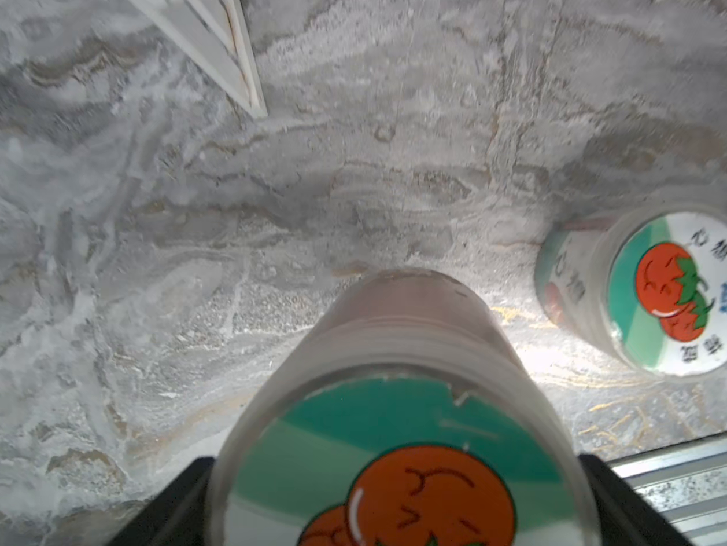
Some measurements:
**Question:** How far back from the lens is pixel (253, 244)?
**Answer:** 27.3 cm

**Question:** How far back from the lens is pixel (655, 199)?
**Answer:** 25.3 cm

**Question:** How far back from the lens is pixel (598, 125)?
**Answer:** 25.2 cm

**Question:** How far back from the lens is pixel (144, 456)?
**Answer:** 28.8 cm

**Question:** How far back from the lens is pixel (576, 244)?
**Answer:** 21.7 cm

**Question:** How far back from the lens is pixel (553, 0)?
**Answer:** 24.8 cm

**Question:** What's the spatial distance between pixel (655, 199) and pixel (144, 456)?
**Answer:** 39.5 cm

